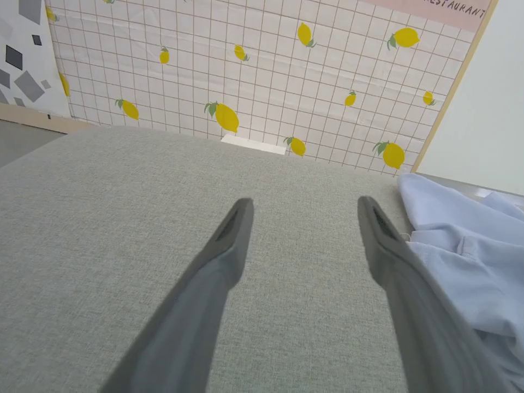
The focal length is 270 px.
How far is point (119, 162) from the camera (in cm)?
33.0
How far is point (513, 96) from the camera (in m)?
0.957
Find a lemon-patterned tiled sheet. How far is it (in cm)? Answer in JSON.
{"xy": [319, 77], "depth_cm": 82.2}
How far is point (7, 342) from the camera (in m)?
0.150
